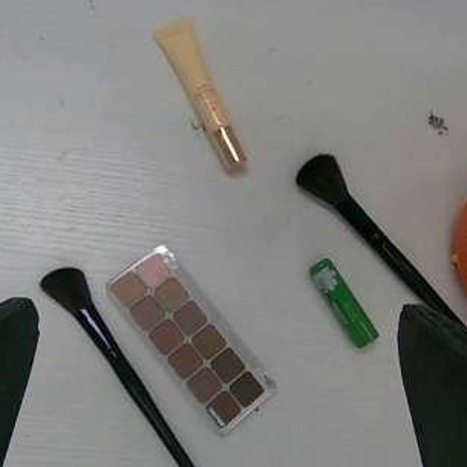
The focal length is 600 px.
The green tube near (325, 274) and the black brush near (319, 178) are 7 cm apart.
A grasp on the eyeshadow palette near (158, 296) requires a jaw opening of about 5 cm.
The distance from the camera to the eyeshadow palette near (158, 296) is 42 cm.
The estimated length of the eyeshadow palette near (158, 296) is 13 cm.
